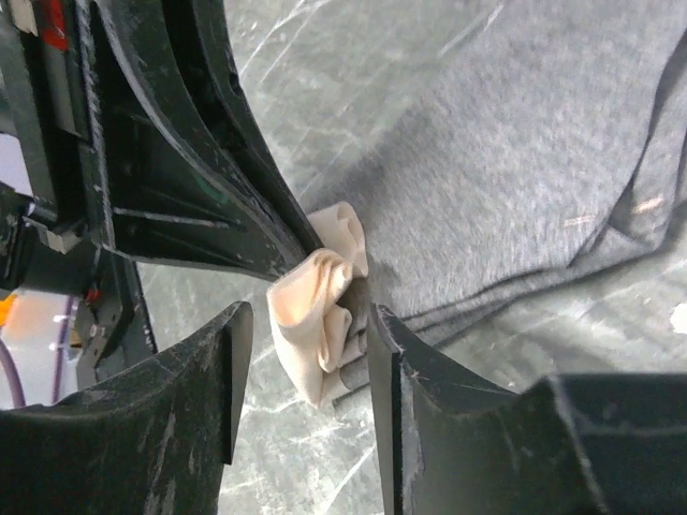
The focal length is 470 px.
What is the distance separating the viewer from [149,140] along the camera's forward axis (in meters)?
0.16

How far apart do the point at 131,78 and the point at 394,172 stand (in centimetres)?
9.6

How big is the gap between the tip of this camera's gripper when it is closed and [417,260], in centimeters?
4.4

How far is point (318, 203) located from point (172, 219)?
7.7 cm

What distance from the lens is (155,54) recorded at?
13.4 cm

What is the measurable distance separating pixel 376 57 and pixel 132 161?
4.86 inches

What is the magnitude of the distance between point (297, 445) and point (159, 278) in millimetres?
198

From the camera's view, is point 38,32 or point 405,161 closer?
point 38,32

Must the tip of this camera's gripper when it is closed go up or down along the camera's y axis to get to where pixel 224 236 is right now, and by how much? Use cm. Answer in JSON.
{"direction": "up", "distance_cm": 2.6}

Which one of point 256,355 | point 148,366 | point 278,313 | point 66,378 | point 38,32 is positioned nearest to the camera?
point 148,366

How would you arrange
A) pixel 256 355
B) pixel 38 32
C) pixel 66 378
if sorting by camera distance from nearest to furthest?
pixel 38 32, pixel 256 355, pixel 66 378

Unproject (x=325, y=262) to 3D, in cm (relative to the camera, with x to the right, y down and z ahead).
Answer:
(-0.7, 0.2, 17.2)

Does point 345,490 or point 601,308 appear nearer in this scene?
point 601,308

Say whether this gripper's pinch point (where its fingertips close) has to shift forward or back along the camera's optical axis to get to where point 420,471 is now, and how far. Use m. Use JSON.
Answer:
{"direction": "back", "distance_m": 0.080}

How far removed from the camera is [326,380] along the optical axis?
18.0 centimetres

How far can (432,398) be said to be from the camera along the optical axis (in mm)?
72

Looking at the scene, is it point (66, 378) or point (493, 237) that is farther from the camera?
point (66, 378)

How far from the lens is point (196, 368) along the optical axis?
0.305 ft

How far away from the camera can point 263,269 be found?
0.19m

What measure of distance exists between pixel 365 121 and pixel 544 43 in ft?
0.28

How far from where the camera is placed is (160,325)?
1.071 ft

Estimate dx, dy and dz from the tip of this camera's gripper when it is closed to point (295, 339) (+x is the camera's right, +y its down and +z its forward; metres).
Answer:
(-0.006, 0.010, 0.011)

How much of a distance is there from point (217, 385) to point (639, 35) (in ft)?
0.48

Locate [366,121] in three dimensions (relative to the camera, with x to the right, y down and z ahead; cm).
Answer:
(1.0, -6.3, 21.6)

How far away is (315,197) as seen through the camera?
230 millimetres

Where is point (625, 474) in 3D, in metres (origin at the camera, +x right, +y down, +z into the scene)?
(0.019, 0.014, 0.031)

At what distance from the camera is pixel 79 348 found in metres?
0.43
